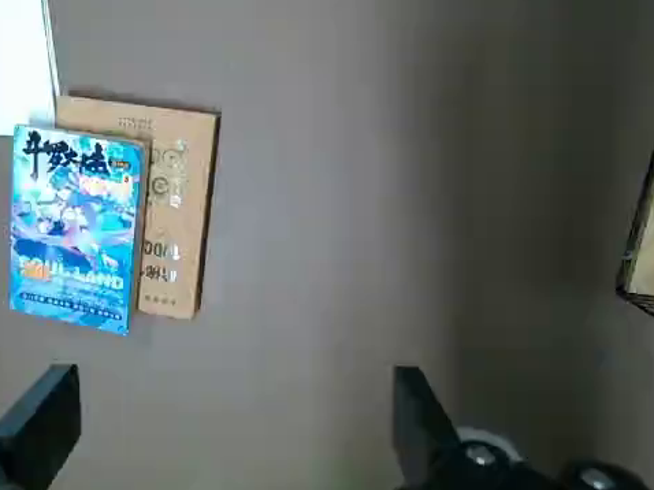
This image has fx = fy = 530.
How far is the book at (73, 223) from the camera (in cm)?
59.5
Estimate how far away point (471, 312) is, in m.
0.583
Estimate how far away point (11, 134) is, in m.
0.589
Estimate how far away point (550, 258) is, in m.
0.563
